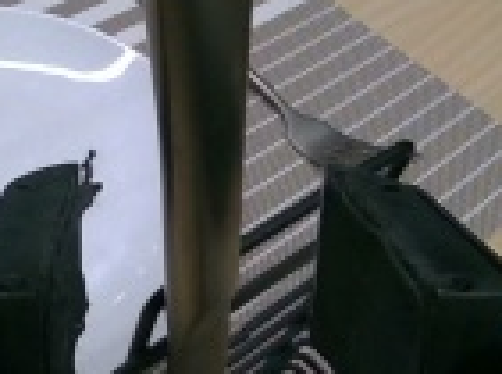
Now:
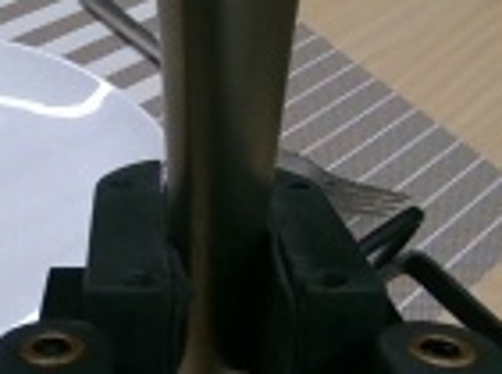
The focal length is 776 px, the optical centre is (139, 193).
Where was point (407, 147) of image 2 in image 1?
[423, 112]
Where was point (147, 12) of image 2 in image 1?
out of view
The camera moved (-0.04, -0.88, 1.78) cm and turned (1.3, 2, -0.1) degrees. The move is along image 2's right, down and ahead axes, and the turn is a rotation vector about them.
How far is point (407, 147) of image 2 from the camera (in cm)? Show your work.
Same point in image 1: (423, 112)
Lens distortion: small
Without the rotation = (423, 112) rotated by (-1.3, -2, 0.1) degrees = (392, 131)
Shift in y = 131 - 147 = -16 px
Pixels from centre = 131 - 193 = -62 px
Depth = (focal length × move down - pixels from centre × move ahead) / shift = (776 × (-0.88) - (-62) × 1.78) / (-16) = (-682.88 - (-110.36)) / (-16) = -572.52 / (-16) = 35.8 cm
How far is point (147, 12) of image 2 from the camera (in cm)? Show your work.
Same point in image 1: out of view, so can't triangulate
Depth ≈ 38.9 cm
